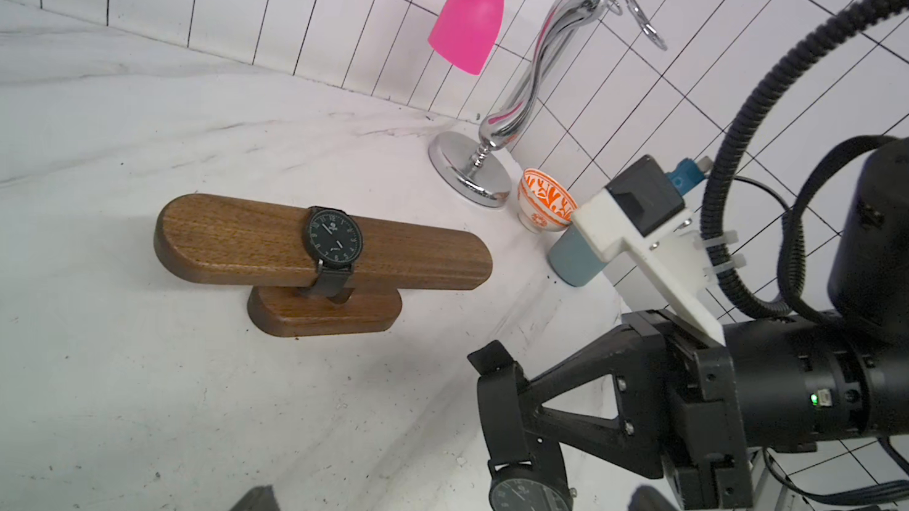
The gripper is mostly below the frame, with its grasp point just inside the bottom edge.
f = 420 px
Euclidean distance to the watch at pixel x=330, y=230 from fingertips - 21.1 centimetres
